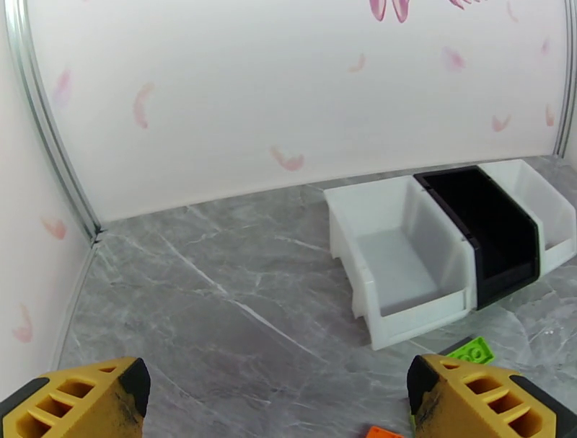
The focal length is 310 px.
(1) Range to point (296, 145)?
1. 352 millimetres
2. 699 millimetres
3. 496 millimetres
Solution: 3
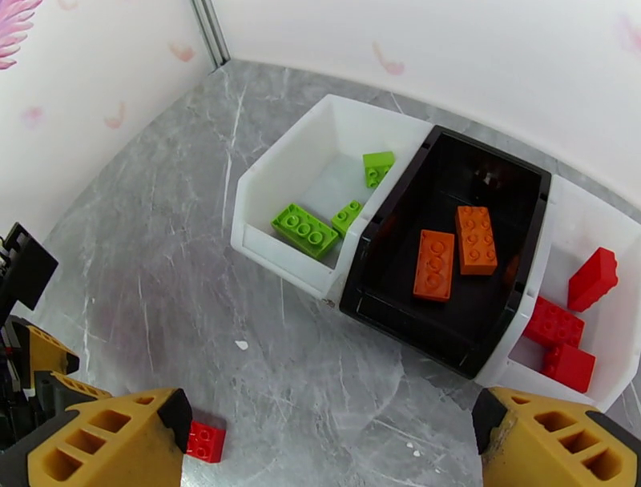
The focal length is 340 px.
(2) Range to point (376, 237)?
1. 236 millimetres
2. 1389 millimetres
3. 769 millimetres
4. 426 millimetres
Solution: 1
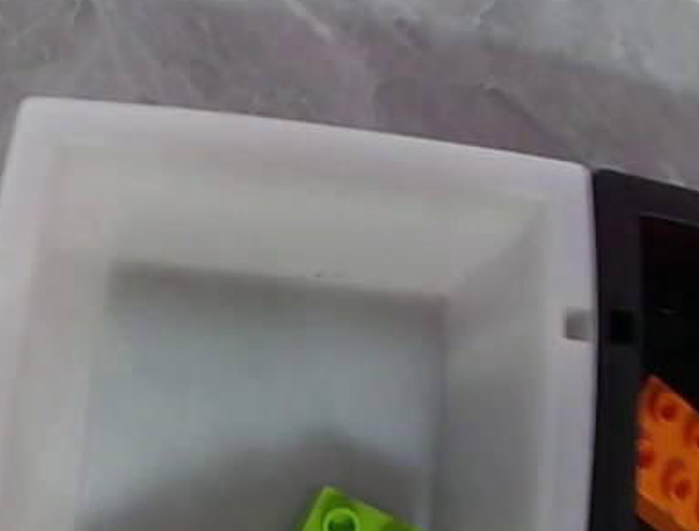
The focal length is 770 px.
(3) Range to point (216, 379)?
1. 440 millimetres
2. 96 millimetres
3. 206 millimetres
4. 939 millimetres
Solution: 3
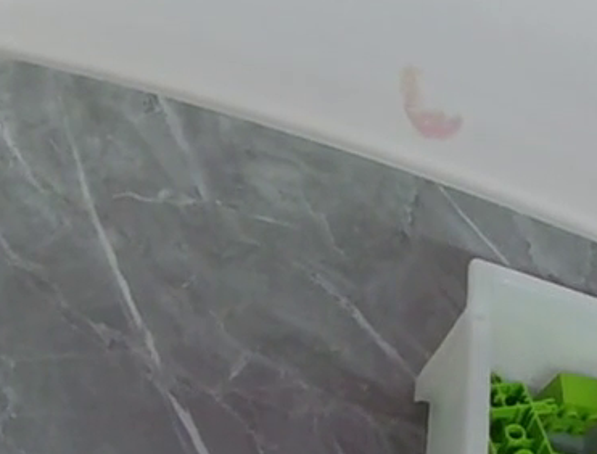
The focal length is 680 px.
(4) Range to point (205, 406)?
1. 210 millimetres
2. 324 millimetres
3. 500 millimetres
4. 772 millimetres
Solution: 2
